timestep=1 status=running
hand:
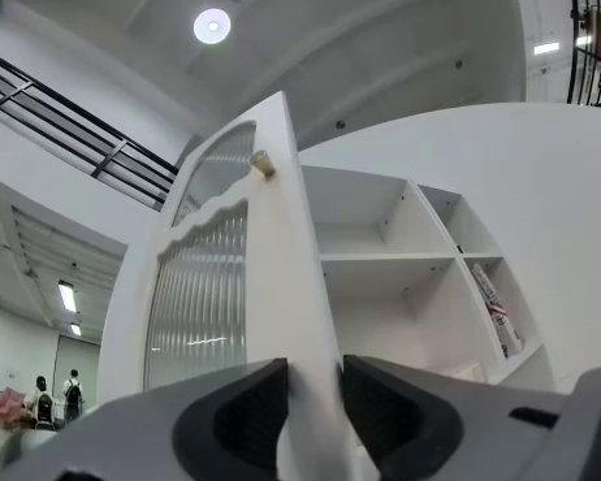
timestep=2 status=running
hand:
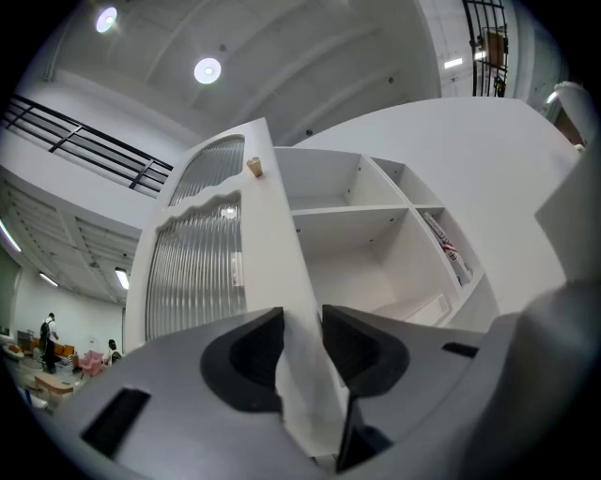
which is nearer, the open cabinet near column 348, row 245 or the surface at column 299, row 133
the open cabinet near column 348, row 245

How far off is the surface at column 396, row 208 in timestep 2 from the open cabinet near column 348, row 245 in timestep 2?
20 cm

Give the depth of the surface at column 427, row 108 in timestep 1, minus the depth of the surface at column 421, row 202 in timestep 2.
312 cm

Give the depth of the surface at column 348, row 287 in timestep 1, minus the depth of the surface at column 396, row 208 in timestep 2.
10 cm

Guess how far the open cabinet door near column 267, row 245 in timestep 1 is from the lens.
14 cm

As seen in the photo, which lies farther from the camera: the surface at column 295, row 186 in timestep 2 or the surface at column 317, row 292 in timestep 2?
the surface at column 295, row 186 in timestep 2

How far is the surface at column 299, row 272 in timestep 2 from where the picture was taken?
12 cm

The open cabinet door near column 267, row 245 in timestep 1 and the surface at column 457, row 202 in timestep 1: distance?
88 cm

